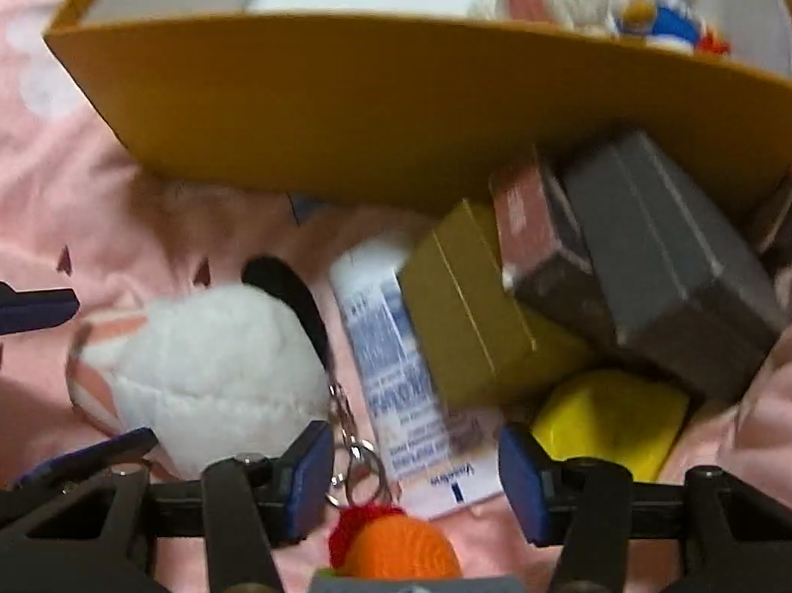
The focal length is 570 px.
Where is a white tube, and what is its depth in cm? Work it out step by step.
Location: (391, 364)
Edge pixels: (364, 244), (468, 506)
Span in the image = √((468 - 364)² + (506 - 244)²) = 282 px
Physical span ≈ 11.4 cm
Distance from the camera = focal length · physical span / span in the image = 570 · 11.4 / 282 = 23.0 cm
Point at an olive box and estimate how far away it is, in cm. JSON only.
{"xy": [472, 305], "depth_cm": 18.2}
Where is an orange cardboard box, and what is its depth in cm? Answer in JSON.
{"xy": [428, 108], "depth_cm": 18.6}
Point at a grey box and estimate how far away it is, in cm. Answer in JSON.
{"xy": [669, 259], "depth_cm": 13.5}
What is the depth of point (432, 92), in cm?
17.9
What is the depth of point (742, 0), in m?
0.21
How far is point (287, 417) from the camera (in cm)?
19.5
